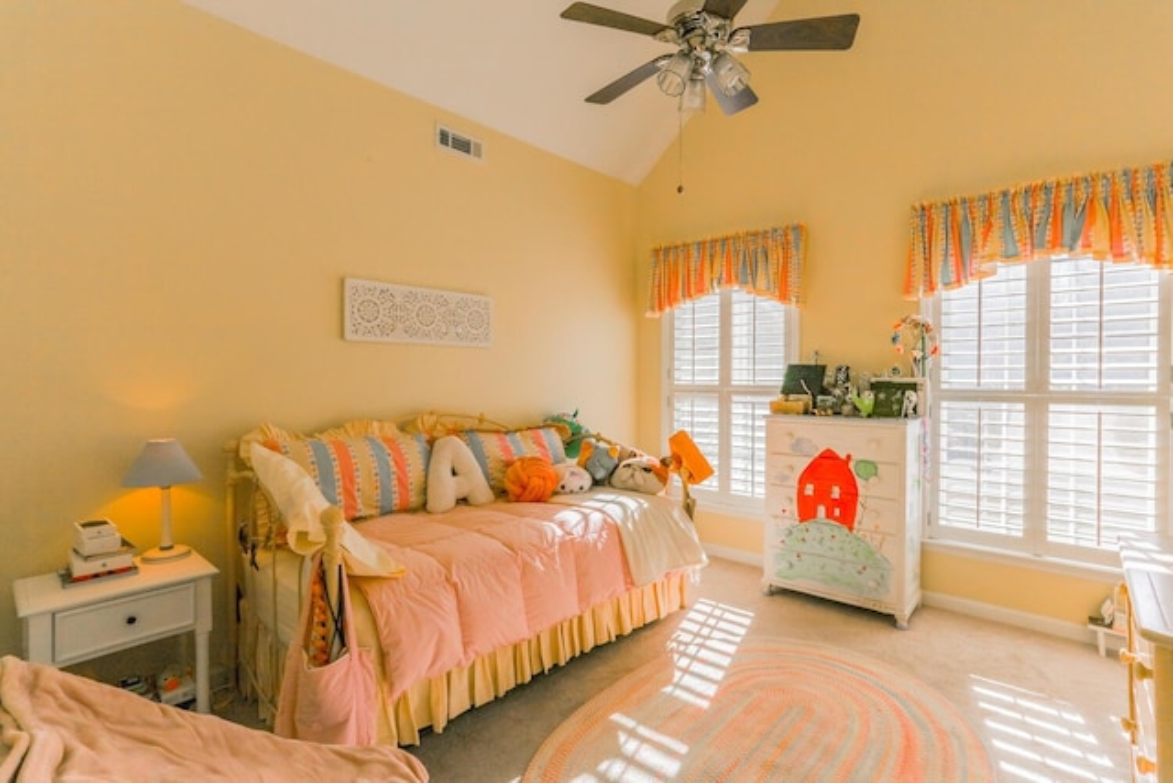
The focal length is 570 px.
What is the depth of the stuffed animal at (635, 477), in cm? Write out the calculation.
Edge pixels: (612, 473), (668, 482)
Actual span ≈ 32.0 cm
Span in pixels = √((668 − 612)² + (482 − 473)²) = 57 px
Distance = focal length × actual span ÷ span in pixels = 570 × 32.0 ÷ 57 = 320.0 cm
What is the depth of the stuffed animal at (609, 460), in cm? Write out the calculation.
Edge pixels: (584, 439), (634, 457)
Actual span ≈ 31.3 cm
Span in pixels = √((634 − 584)² + (457 − 439)²) = 53 px
Distance = focal length × actual span ÷ span in pixels = 570 × 31.3 ÷ 53 = 336.6 cm
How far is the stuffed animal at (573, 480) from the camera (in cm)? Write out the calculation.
Edge pixels: (558, 478), (592, 478)
Actual span ≈ 19.1 cm
Span in pixels = 592 − 558 = 34 px
Distance = focal length × actual span ÷ span in pixels = 570 × 19.1 ÷ 34 = 320.2 cm
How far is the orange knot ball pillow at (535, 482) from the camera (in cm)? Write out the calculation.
Edge pixels: (504, 479), (561, 479)
Actual span ≈ 30.0 cm
Span in pixels = 561 − 504 = 57 px
Distance = focal length × actual span ÷ span in pixels = 570 × 30.0 ÷ 57 = 300.0 cm
